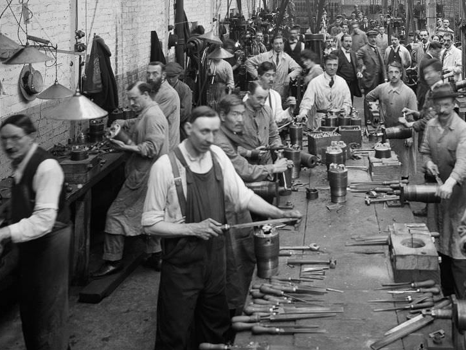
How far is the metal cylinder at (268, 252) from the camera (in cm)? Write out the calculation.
Opposite edges: (266, 224), (266, 279)
Physical size ≈ 35.4 cm
Size in pixels = 279 - 224 = 55 px
Focal length ≈ 650 px
Distance from the camera = focal length · physical size / size in pixels = 650 · 35.4 / 55 = 418.4 cm
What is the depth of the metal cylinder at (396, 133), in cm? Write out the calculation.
Opposite edges: (384, 132), (412, 132)
Physical size ≈ 28.6 cm
Size in pixels = 412 - 384 = 28 px
Distance from the camera = focal length · physical size / size in pixels = 650 · 28.6 / 28 = 663.9 cm
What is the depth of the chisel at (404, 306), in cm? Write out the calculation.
Opposite edges: (374, 311), (435, 304)
Physical size ≈ 35.4 cm
Size in pixels = √((435 - 374)² + (311 - 304)²) = 61 px
Distance from the camera = focal length · physical size / size in pixels = 650 · 35.4 / 61 = 377.2 cm
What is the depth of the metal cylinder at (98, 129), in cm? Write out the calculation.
Opposite edges: (96, 118), (96, 142)
Physical size ≈ 28.1 cm
Size in pixels = 142 - 118 = 24 px
Distance from the camera = focal length · physical size / size in pixels = 650 · 28.1 / 24 = 761.0 cm
